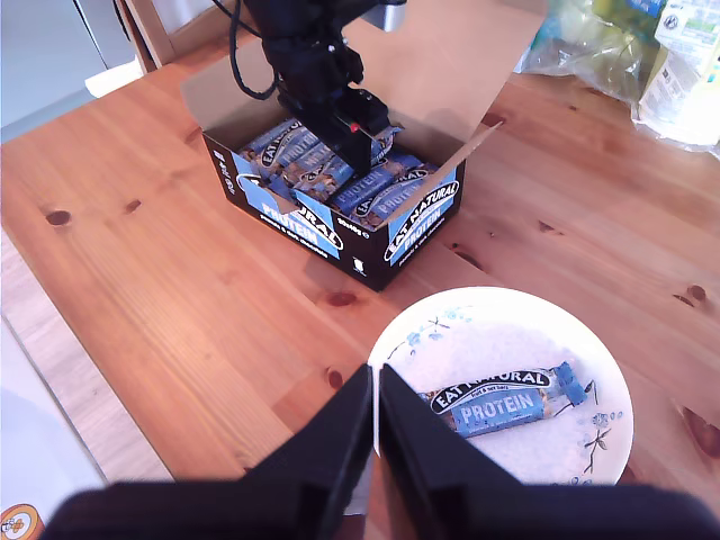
1. The point at 492,282 is how far from the camera? Tell me briefly.
Close to 0.49 meters.
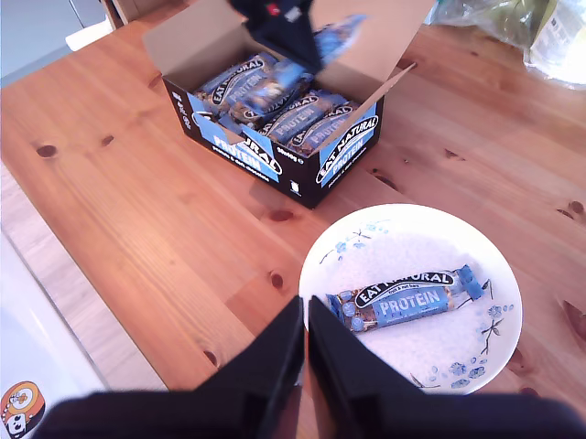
2. The plate at 339,241 is how far from the camera? Tell me briefly.
Close to 0.42 meters.
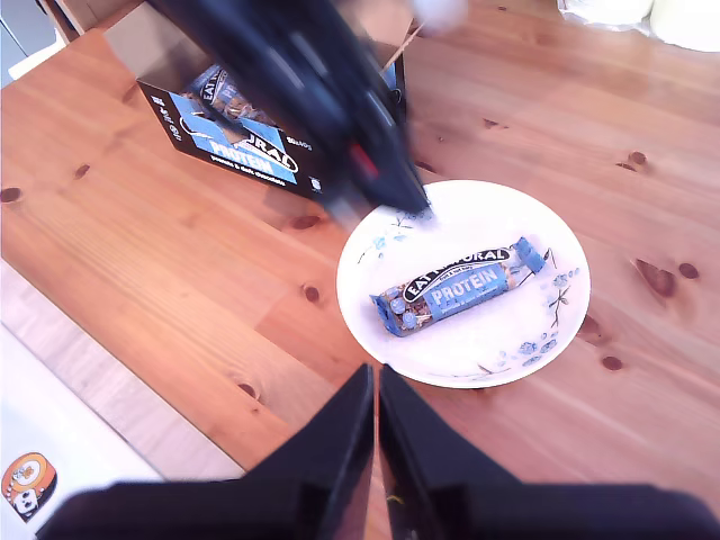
3. The point at 397,201 is how far from the camera? Tell me briefly.
Close to 0.27 meters.
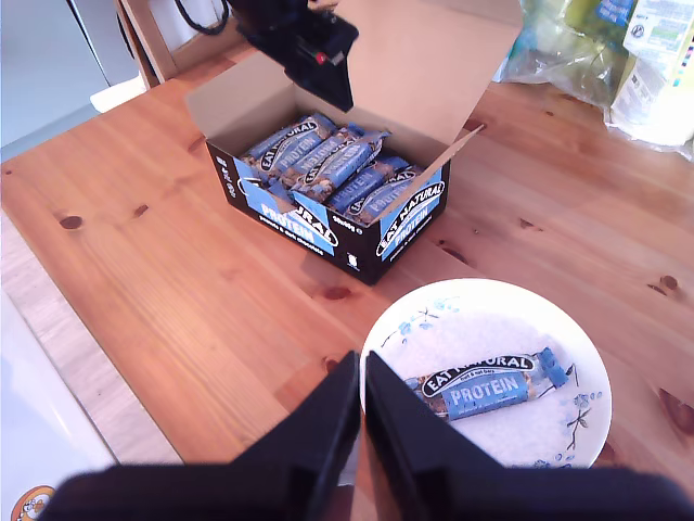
4. The plate at 488,310 is how far from the camera? Tell me briefly.
Close to 0.45 meters.
